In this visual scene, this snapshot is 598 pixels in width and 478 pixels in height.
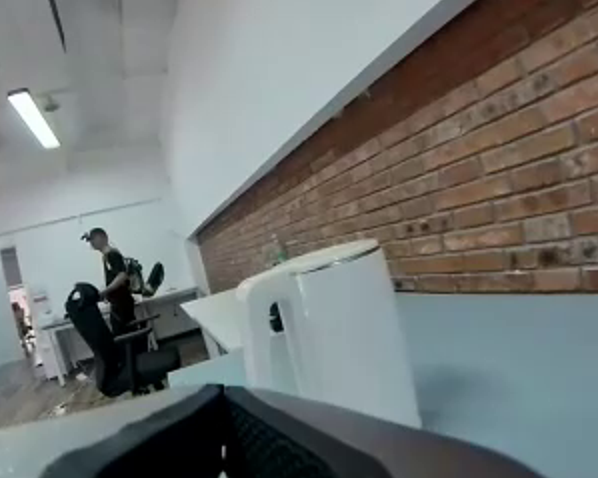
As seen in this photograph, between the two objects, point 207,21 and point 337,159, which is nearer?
point 337,159

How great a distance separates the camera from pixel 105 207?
3617 millimetres

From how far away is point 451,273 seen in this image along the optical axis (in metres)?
0.858

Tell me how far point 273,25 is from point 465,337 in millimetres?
1184

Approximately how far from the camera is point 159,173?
4071 millimetres

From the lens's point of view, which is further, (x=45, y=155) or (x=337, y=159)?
(x=45, y=155)

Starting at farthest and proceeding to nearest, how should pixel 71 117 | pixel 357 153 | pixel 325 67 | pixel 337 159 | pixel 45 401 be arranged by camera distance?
pixel 71 117 > pixel 45 401 > pixel 337 159 > pixel 357 153 > pixel 325 67

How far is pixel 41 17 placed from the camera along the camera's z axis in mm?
1145

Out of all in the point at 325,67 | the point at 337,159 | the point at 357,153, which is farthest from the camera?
the point at 337,159

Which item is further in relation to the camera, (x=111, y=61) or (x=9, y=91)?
(x=111, y=61)

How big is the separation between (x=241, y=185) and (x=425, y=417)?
61.86 inches

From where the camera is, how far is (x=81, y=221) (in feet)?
11.169

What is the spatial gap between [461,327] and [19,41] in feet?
8.557

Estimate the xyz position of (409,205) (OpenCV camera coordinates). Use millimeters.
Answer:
(338, -103, 941)

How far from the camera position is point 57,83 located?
79.89 inches

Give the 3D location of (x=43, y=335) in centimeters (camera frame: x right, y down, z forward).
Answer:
(-310.3, 122.0, 279.1)

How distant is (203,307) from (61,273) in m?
2.845

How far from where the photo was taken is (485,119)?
672 millimetres

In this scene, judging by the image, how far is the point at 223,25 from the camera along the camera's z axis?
4.579 ft

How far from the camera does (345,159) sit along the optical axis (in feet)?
3.749

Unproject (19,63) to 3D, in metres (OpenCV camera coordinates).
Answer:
(-1.866, -1.295, 1.372)

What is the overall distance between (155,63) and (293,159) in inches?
86.03

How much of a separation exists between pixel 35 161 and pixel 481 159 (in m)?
4.856
